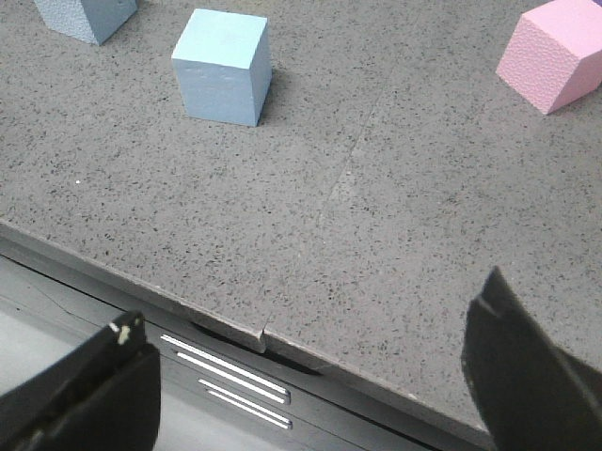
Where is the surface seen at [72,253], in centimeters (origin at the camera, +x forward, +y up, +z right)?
(32.2, -2.7, -15.6)

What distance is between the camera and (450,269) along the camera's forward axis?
31.6 cm

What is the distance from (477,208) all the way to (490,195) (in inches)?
0.63

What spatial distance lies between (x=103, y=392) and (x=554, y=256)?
31.5 centimetres

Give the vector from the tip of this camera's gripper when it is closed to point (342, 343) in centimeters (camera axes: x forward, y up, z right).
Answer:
(17.4, -4.9, 2.5)

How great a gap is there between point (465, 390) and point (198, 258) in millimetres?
188

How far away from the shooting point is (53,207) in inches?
13.40

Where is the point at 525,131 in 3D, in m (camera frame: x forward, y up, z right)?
(0.381, 0.068, 0.185)

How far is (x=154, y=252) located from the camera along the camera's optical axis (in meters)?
0.32

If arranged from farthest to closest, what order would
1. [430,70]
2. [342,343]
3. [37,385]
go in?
[430,70]
[342,343]
[37,385]

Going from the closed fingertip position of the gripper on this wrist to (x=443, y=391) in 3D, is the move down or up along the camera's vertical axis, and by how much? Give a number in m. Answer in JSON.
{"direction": "down", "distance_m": 0.073}

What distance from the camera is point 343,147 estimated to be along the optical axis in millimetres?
371

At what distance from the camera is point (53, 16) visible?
424 mm

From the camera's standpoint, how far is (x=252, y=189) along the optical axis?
350mm

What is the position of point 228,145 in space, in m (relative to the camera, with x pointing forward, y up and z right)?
(0.372, 0.056, -0.056)

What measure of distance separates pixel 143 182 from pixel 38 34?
0.696 feet

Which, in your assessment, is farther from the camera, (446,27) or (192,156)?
(446,27)

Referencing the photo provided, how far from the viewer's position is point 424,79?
1.351 feet

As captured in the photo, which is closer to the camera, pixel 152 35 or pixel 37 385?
pixel 37 385

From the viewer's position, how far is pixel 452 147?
0.37 meters

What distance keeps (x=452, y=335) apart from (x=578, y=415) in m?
0.23

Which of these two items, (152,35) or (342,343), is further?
(152,35)

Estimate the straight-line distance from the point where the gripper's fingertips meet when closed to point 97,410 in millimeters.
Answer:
50

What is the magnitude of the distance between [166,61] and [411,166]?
239mm

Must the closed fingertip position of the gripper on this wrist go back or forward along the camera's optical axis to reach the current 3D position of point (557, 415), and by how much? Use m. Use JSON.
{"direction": "back", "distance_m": 0.040}

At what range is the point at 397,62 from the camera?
0.42 meters

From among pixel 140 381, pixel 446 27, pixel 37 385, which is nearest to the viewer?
pixel 37 385
